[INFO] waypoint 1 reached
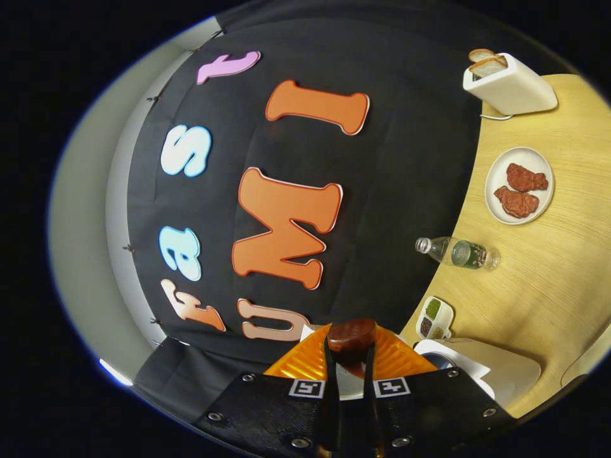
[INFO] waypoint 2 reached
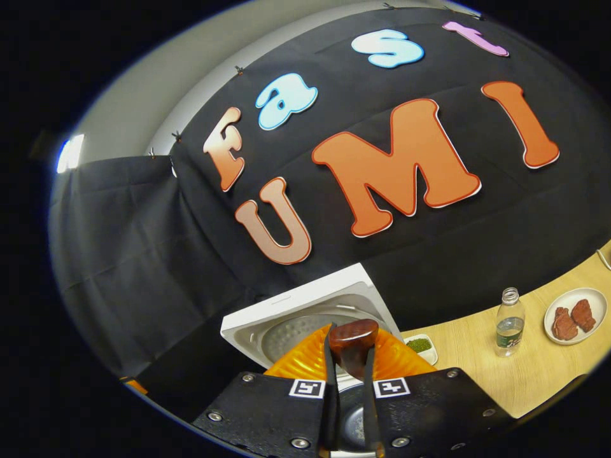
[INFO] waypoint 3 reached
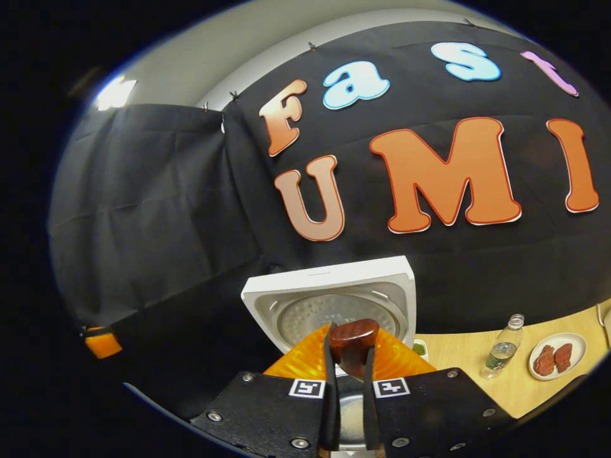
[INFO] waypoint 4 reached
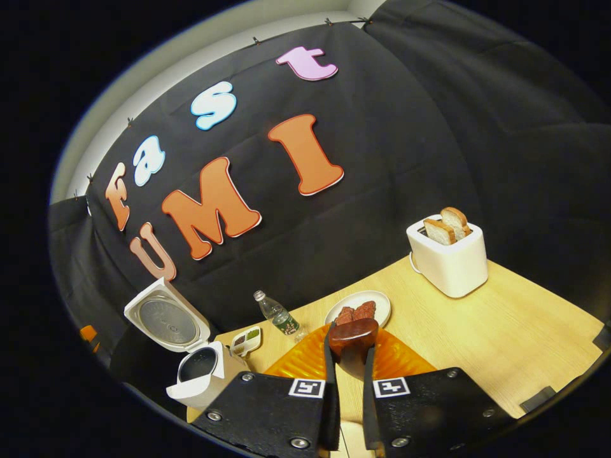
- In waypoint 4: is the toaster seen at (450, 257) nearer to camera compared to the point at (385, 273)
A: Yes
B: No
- A
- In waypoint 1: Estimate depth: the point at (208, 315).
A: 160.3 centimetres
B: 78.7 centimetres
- B
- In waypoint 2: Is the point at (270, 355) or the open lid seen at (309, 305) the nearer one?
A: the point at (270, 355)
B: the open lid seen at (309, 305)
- B
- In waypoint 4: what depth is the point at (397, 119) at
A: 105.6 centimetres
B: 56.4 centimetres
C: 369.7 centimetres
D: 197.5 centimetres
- B
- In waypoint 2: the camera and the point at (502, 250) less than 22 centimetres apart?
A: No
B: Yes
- A
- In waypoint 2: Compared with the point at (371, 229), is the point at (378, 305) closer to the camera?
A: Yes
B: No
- A
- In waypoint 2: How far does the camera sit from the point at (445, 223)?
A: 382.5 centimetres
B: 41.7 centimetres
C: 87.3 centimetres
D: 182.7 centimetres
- B
